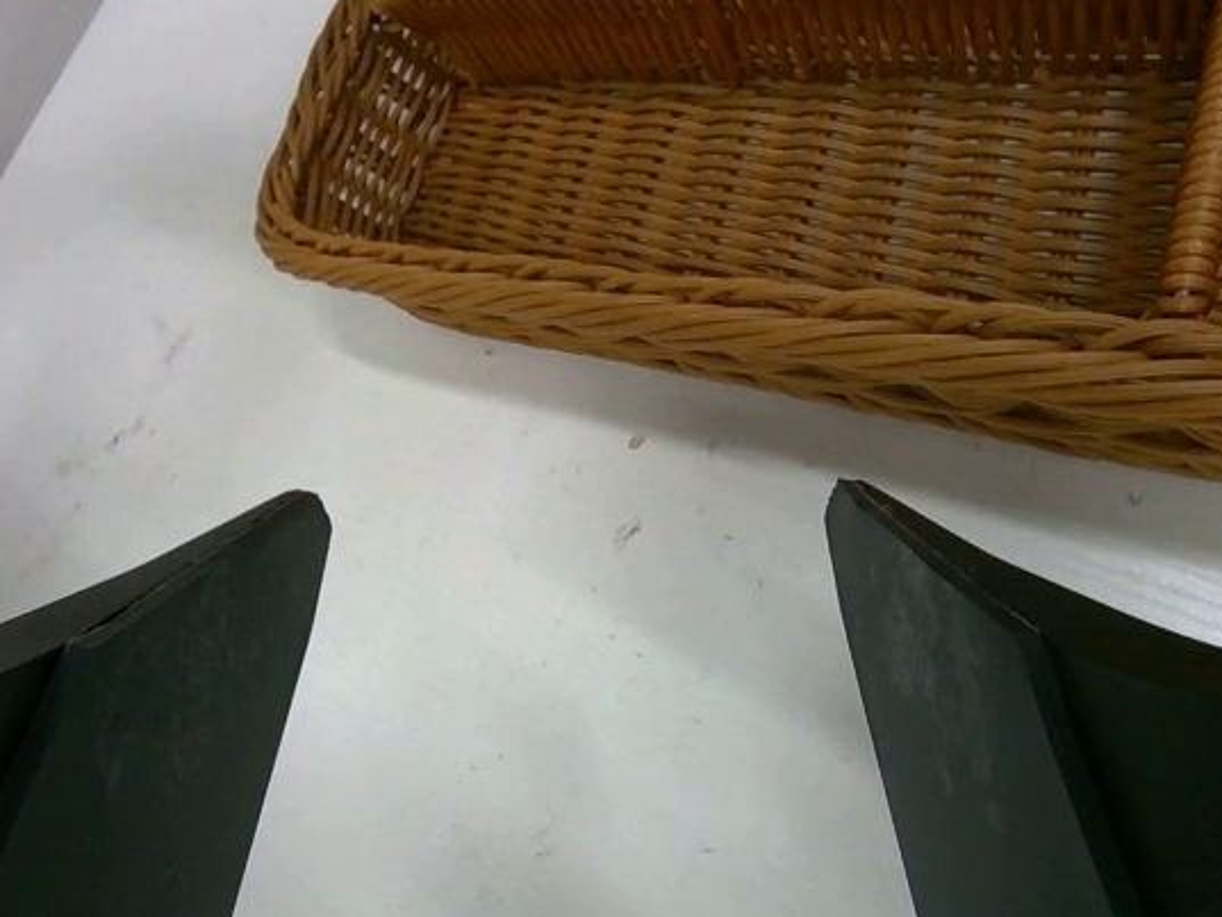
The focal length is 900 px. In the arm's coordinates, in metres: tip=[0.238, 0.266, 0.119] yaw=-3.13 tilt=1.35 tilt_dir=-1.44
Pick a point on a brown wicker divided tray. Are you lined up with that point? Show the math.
Brown wicker divided tray: at (936, 130)
Going straight down, the gripper lands at: (782, 612)
Gap right in the picture ≈ 0.061 m
Gap up in the picture ≈ 0.120 m
Picture right, in the arm's axes = (cos(yaw), sin(yaw)) = (cos(-3.13), sin(-3.13)) = (-1.000, -0.012)
Picture up, in the arm's axes = (-sin(yaw), cos(yaw)) = (0.012, -1.000)
Move = gap right · picture right + gap up · picture up = 0.061 · (-1.000, -0.012) + 0.120 · (0.012, -1.000) = (-0.060, -0.121) m
Goal = tip + move = (0.238, 0.266) + (-0.060, -0.121) = (0.178, 0.145) m
Distance to move = √((-0.060)² + (-0.121)²) = 0.135 m
Lined up (within 0.02 m)? 0.135 ≥ 0.02, so no
